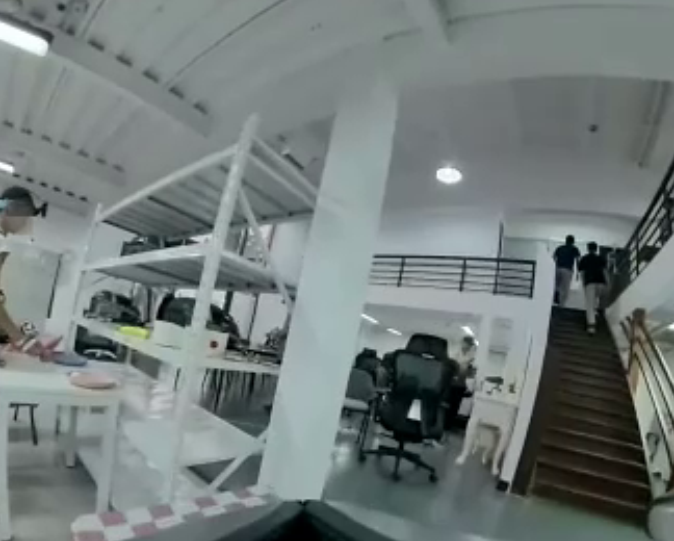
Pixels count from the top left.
The spot at (x=404, y=471) or the spot at (x=383, y=65): which one is nearer the camera?
Answer:
the spot at (x=383, y=65)
The spot at (x=32, y=271) or the spot at (x=13, y=433): which one is nearer the camera?
Answer:
the spot at (x=13, y=433)
The spot at (x=217, y=344) or the spot at (x=458, y=244): which one is nearer the camera?
Answer:
the spot at (x=217, y=344)
Compute the norm of the vector from the spot at (x=383, y=65) to the spot at (x=127, y=379). Measure in m.
Answer:
2.60m
please estimate depth for the spot at (x=127, y=379)
Measure in m.
Answer:
1.89m
What's the length of the vector from the spot at (x=404, y=471) to the spot at (x=13, y=433) (m)?
Answer:
3.25m
